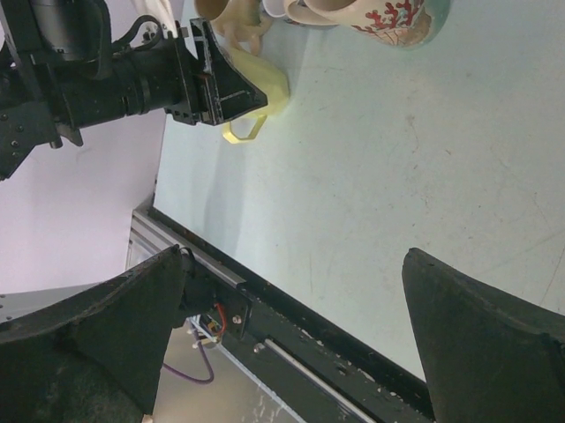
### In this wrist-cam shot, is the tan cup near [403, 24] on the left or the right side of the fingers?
right

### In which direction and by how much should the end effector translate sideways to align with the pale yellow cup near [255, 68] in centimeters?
left 4.7

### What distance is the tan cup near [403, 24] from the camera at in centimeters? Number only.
34.3

